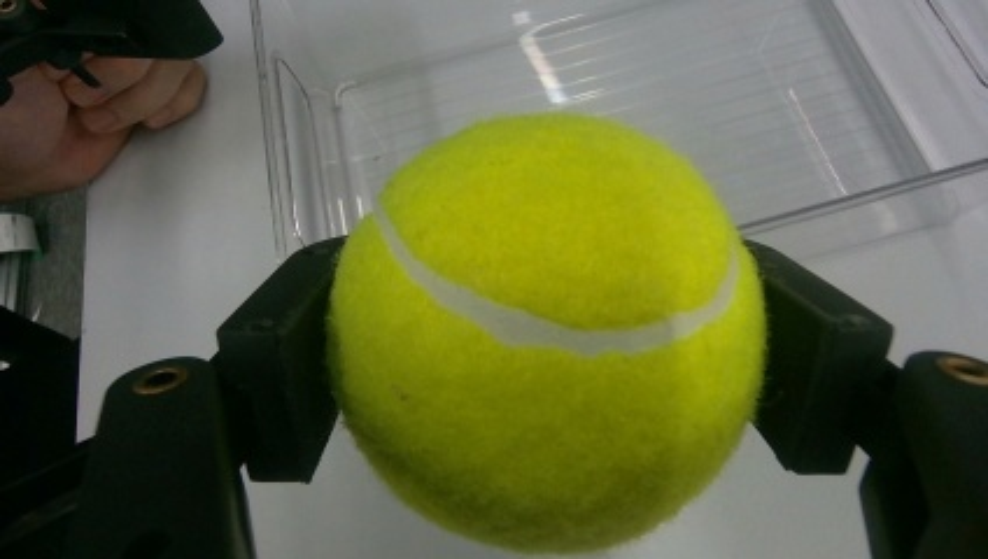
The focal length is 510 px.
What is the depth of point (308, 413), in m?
0.077
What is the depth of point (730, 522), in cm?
18.9
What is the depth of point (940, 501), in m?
0.053
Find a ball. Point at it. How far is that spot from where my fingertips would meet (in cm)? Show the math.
Where the fingertips would meet: pixel (533, 308), depth ≈ 11.2 cm
Ball: pixel (546, 329), depth ≈ 6.1 cm
Forward = object depth - fingertip depth = 6.1 - 11.2 = -5.1 cm
Right of the fingertips ≈ -0.2 cm
Down from the fingertips ≈ 0.0 cm
Total distance = √(forward² + right² + down²) = √((-5.1)² + (-0.2)² + 0.0²) = 5.1 cm
